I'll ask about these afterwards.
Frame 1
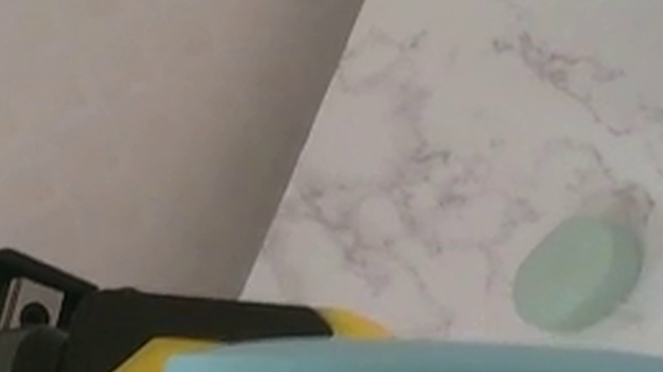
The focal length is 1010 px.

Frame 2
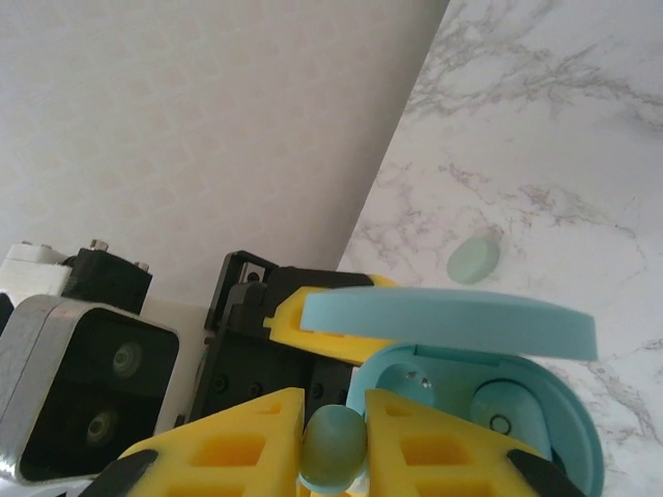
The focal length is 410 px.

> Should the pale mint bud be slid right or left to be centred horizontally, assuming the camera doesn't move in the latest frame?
left
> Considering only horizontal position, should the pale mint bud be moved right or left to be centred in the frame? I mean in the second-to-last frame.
left
